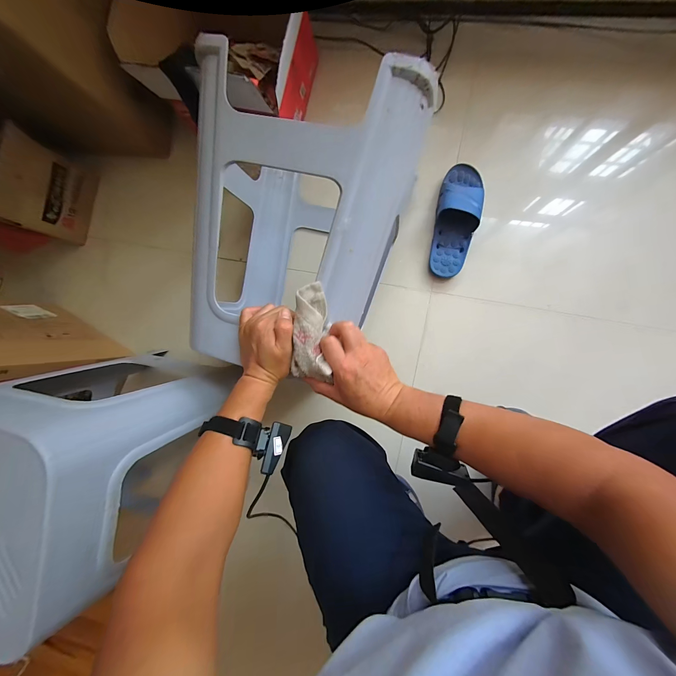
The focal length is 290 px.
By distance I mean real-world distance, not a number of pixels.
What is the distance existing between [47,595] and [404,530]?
1.496ft

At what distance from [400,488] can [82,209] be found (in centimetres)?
123.1

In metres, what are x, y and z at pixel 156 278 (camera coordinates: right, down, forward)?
(-0.619, -0.202, 0.978)

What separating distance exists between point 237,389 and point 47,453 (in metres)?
0.223

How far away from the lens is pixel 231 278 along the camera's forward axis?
2.651ft

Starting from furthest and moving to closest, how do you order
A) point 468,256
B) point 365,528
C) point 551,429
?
point 468,256
point 365,528
point 551,429

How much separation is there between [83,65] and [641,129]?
5.089 ft

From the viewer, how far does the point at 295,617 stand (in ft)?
2.062

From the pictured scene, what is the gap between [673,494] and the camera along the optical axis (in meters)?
0.225

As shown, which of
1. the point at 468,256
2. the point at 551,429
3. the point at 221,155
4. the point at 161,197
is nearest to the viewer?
the point at 551,429

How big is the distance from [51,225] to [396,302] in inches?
39.83

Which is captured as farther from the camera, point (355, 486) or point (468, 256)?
point (468, 256)

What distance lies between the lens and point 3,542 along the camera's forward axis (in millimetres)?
352

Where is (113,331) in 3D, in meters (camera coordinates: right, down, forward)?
(-0.722, -0.021, 0.920)

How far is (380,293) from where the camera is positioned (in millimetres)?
710

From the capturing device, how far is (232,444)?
1.177 ft

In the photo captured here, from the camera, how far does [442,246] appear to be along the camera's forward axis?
2.333 feet

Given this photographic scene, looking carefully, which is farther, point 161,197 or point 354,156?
point 161,197

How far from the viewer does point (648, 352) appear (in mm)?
641

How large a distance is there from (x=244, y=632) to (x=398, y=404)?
612mm

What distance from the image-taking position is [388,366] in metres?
0.420

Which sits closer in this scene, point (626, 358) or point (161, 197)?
point (626, 358)

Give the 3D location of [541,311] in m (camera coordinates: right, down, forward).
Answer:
(0.484, -0.063, 0.679)
